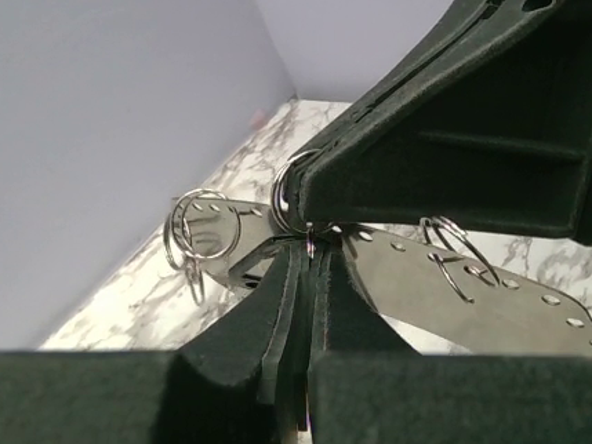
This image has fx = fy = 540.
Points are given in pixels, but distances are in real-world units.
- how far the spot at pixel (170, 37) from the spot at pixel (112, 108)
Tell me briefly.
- Close to 0.137 m.
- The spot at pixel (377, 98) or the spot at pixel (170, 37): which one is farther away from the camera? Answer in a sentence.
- I'd go with the spot at pixel (170, 37).
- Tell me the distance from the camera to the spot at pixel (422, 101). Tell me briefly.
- About 0.133 m.
